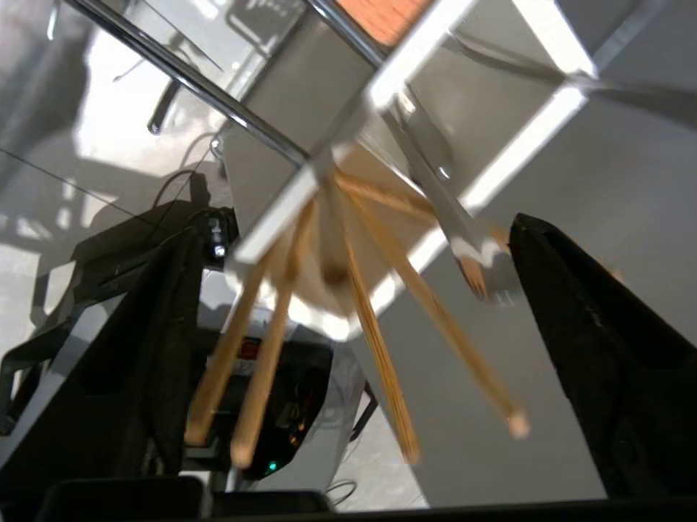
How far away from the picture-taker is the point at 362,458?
131.1 cm

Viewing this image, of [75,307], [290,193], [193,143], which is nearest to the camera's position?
[290,193]

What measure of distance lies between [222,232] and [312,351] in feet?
0.775

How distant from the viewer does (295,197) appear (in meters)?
0.179

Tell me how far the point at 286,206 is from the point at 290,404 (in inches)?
28.85

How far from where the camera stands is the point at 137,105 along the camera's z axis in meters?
0.699

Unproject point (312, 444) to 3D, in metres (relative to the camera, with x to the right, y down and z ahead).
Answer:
(-0.068, 0.332, 0.845)

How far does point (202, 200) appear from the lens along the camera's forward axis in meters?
0.809

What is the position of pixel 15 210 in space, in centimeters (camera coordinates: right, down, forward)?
(-53.3, -8.1, 71.9)

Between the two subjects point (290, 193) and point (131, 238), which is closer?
point (290, 193)

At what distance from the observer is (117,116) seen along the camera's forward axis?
2.288ft

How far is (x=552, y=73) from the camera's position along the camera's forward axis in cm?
19.8

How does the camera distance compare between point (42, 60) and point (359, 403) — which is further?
point (359, 403)

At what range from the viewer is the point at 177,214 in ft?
2.653

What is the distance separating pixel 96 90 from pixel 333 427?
26.21 inches

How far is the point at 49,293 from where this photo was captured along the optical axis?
809mm

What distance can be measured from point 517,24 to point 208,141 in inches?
26.06

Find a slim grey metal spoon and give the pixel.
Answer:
[438, 195]
